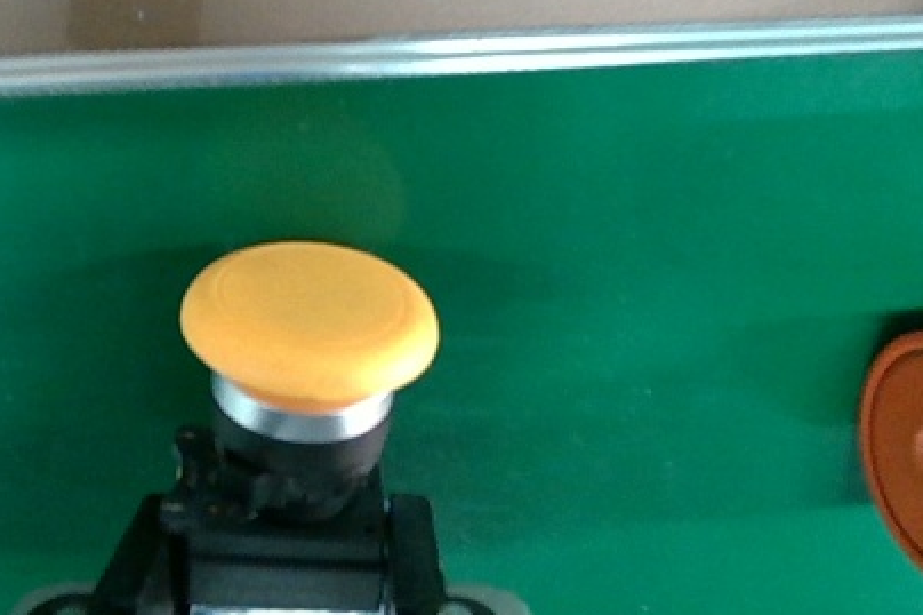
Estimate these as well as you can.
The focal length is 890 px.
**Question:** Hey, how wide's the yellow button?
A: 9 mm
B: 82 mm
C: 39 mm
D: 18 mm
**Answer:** C

